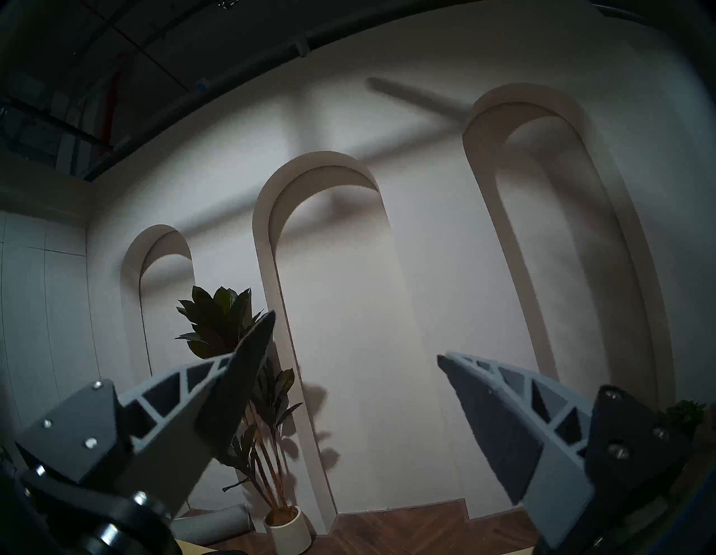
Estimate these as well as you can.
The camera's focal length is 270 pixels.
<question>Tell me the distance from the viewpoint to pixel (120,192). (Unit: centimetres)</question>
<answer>about 200.4 centimetres</answer>
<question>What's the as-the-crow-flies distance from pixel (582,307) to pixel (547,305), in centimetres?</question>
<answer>about 20.4 centimetres</answer>
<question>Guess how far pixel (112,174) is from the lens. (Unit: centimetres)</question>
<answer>about 207.2 centimetres</answer>
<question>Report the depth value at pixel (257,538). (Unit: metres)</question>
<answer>about 1.346 metres</answer>
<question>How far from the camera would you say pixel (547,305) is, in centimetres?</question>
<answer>about 138.1 centimetres</answer>
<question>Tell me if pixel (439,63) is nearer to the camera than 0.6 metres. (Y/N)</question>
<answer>N</answer>
